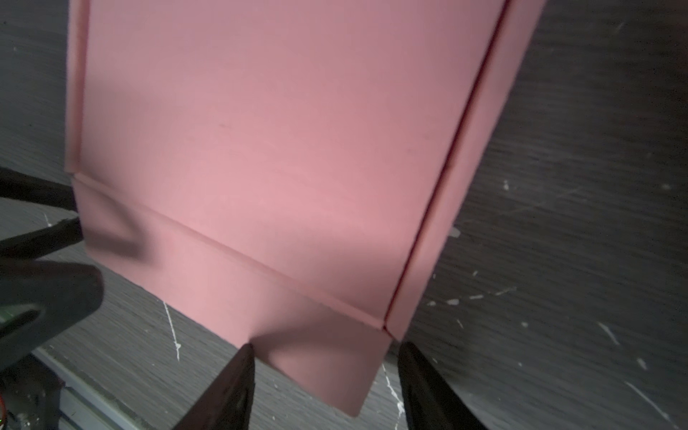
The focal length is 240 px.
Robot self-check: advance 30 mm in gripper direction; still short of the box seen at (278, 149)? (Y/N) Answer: N
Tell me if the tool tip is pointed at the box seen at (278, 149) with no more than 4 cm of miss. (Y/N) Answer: N
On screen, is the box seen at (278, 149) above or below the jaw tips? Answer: above
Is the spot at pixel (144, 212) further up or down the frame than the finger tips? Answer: up
